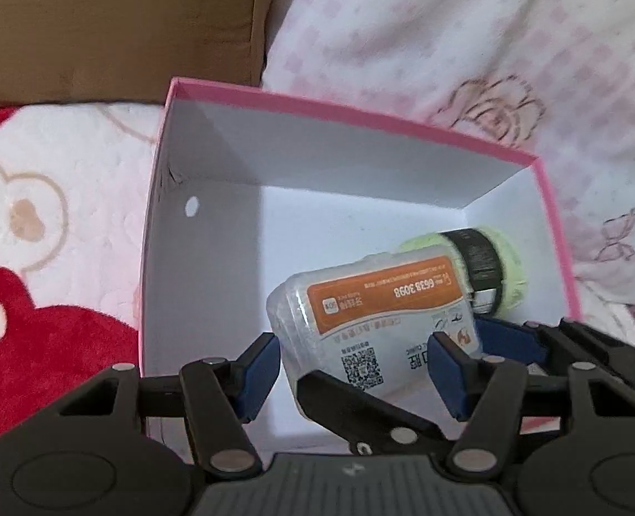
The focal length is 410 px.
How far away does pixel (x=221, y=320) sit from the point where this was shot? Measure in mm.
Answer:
Approximately 284 millimetres
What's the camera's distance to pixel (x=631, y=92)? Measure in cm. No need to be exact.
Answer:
Approximately 27 centimetres
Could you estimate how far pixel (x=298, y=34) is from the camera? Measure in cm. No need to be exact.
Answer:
Approximately 30 centimetres
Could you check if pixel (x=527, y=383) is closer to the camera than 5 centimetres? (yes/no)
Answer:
No
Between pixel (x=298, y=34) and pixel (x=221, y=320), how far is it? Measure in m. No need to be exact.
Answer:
Approximately 0.23 metres
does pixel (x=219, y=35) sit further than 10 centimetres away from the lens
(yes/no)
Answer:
Yes
